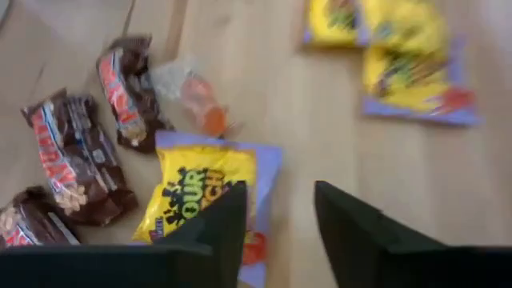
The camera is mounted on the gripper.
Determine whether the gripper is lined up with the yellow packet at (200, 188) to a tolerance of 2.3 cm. no
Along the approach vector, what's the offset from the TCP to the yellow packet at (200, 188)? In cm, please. 3.4
